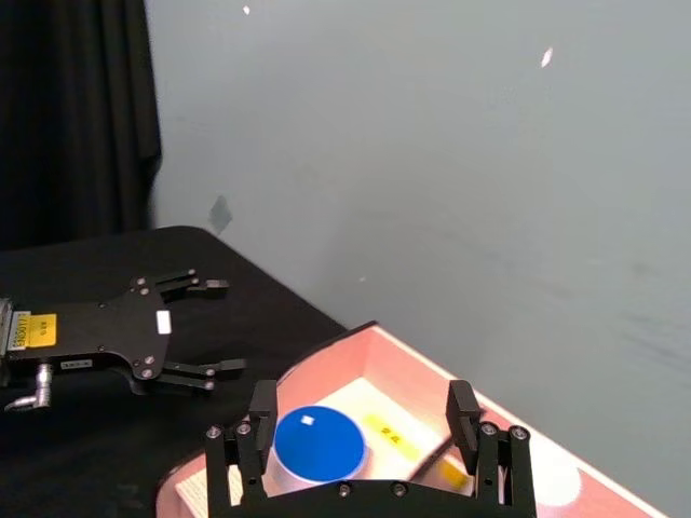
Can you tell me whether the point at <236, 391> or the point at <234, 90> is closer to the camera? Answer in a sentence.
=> I'd say the point at <236, 391>.
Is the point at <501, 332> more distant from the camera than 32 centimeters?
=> Yep
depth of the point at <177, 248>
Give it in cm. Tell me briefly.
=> Somewhere near 71.8 centimeters.
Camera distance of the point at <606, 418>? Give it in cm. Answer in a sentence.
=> The point at <606, 418> sits about 38.4 centimeters away.
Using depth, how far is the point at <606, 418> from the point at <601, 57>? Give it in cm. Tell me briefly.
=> Somewhere around 31.0 centimeters.
